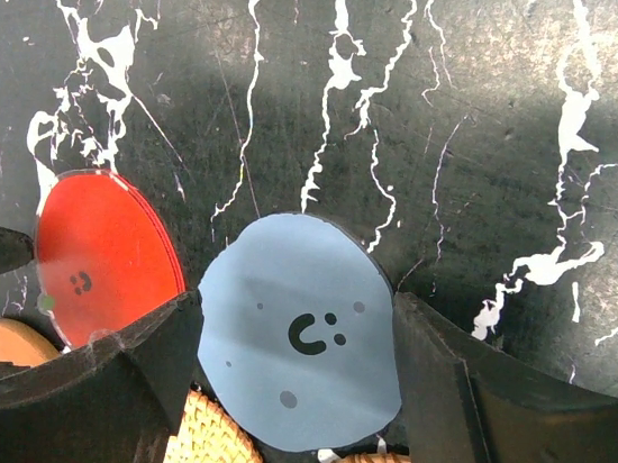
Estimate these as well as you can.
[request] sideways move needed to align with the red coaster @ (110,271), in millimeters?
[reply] 78 mm to the left
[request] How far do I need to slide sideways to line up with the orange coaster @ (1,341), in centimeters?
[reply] 14.5 cm to the left
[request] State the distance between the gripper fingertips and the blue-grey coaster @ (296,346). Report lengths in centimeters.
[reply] 2.7 cm
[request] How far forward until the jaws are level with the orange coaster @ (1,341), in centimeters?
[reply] 3.4 cm
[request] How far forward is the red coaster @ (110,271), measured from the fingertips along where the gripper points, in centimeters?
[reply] 3.9 cm
